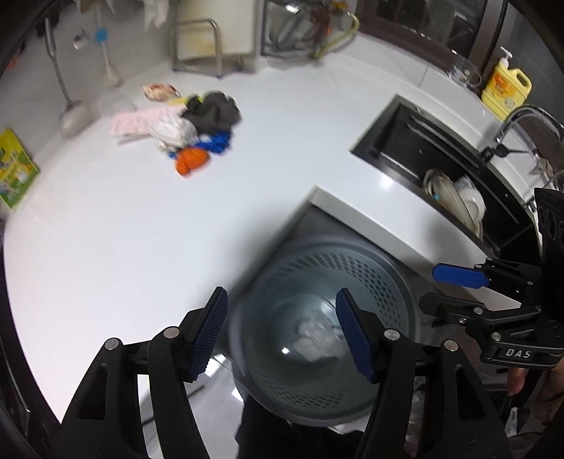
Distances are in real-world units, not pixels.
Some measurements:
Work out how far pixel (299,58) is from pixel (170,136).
55.8cm.
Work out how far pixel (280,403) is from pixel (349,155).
35.2cm.
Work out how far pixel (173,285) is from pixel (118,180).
19.1cm.
